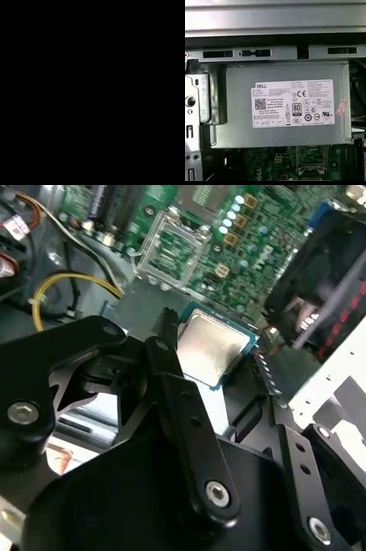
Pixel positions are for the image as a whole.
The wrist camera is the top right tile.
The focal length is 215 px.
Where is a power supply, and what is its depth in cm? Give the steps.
Location: (282, 107)
Edge pixels: (227, 106), (350, 102)
Size in the image = sqrt((350 - 227)**2 + (106 - 102)**2) = 123 px
Actual size ~ 11.7 cm
Depth = focal length * actual size / size in the image = 215 * 11.7 / 123 = 20.5 cm
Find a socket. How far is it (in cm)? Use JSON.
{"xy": [311, 164], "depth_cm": 34.1}
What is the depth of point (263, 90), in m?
0.20
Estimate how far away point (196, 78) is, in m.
0.19
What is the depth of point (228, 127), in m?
0.20
